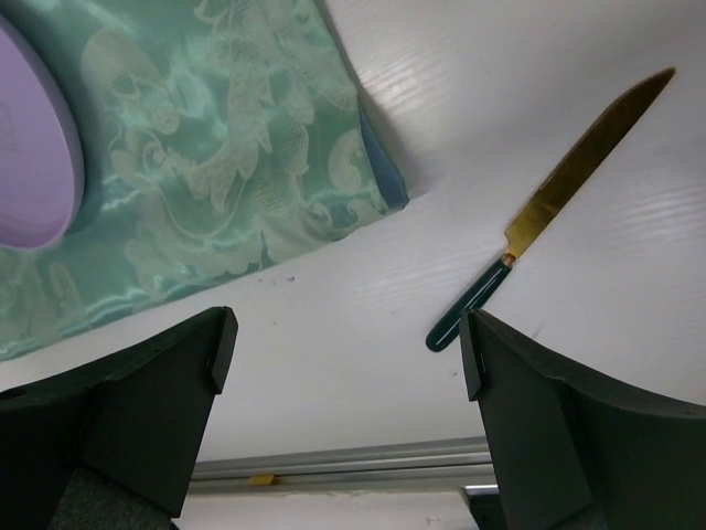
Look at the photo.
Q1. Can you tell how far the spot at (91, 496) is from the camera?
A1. About 8 centimeters.

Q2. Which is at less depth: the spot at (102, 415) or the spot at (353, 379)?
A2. The spot at (102, 415).

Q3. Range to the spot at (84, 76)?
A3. About 28 centimeters.

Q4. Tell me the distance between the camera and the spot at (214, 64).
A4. About 25 centimeters.

